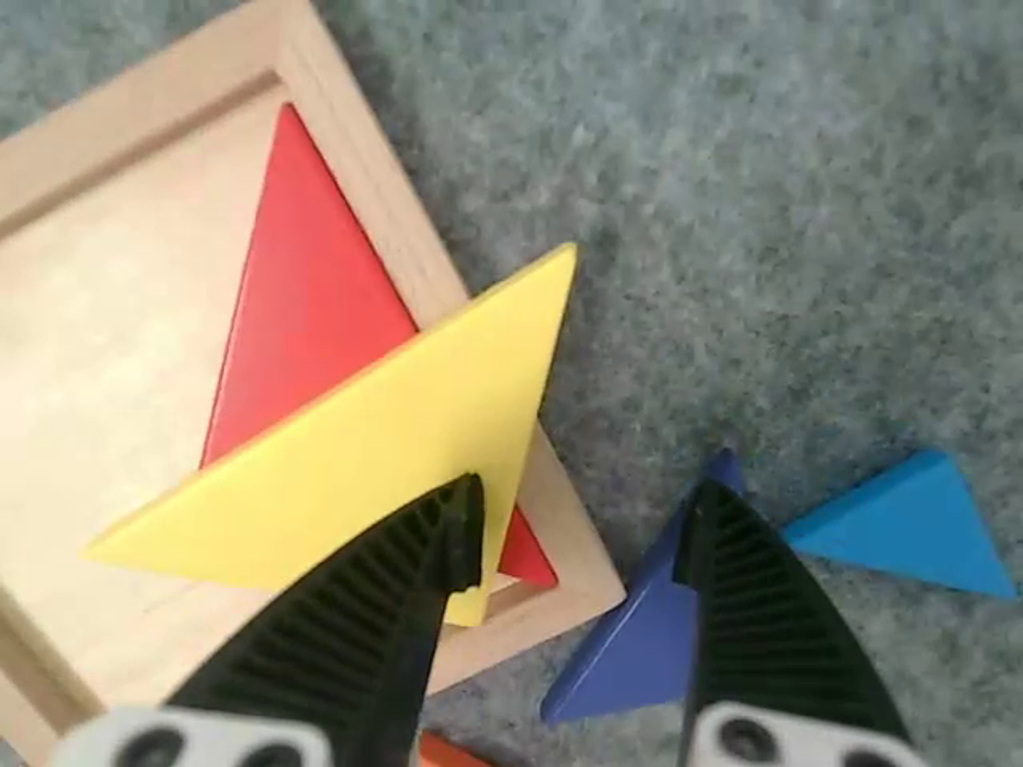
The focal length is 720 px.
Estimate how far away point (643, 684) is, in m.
0.144
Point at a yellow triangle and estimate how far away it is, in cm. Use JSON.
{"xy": [386, 433], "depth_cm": 12.3}
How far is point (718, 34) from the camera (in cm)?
11.9
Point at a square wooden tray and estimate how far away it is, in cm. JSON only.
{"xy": [146, 109], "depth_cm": 11.3}
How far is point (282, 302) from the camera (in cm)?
12.1
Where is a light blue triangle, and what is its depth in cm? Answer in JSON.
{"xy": [895, 529], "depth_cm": 13.5}
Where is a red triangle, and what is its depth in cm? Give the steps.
Location: (306, 306)
Edge pixels: (240, 284), (413, 324)
Apparent span = √((413 − 240)² + (324 − 284)²) = 178 px
Real span ≈ 2.9 cm
Depth = focal length × real span ÷ apparent span = 720 × 2.9 ÷ 178 = 11.7 cm
